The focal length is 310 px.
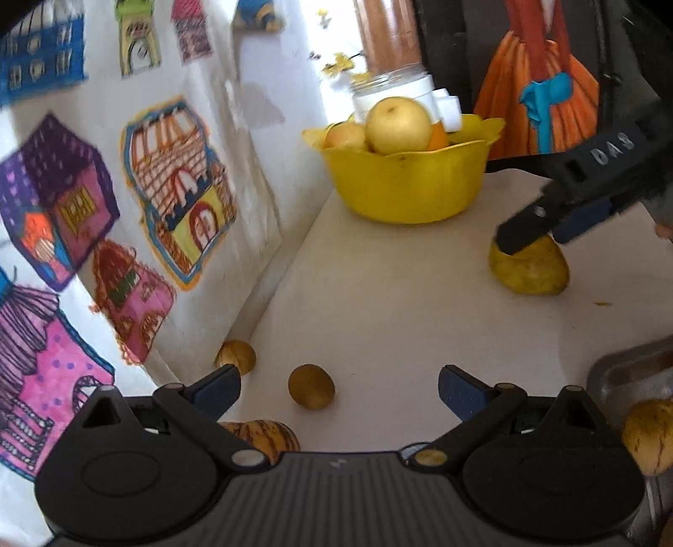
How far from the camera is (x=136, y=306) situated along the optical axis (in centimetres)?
12.7

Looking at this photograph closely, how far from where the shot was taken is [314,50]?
27.8cm

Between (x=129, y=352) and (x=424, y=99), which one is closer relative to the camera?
(x=129, y=352)

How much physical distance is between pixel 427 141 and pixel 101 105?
224 mm

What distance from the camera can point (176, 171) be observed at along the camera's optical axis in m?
0.151

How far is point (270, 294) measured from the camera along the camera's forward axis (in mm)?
265

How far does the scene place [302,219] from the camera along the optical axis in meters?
0.326

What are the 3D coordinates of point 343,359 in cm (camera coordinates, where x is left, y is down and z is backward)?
(-0.3, 4.6, -20.9)

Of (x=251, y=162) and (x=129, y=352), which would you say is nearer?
(x=129, y=352)

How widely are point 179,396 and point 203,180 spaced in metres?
0.139

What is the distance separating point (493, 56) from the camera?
0.472 m

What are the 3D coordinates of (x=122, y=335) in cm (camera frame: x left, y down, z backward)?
(9.9, 2.0, -11.7)

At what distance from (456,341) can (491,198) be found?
22.3cm

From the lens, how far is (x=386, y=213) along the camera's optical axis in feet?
0.973

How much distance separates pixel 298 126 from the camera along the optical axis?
11.89 inches

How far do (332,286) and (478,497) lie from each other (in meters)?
0.227

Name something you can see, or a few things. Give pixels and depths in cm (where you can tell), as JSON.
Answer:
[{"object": "white tabletop", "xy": [400, 294], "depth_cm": 24.5}, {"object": "pale apple", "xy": [398, 124], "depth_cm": 20.5}, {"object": "metal tray", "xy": [618, 370]}, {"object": "yellow bowl", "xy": [406, 185], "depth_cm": 25.7}, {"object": "small round fruit", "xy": [311, 386], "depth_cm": 17.5}, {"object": "striped fruit", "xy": [263, 433], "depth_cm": 13.2}]

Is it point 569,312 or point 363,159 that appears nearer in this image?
point 569,312
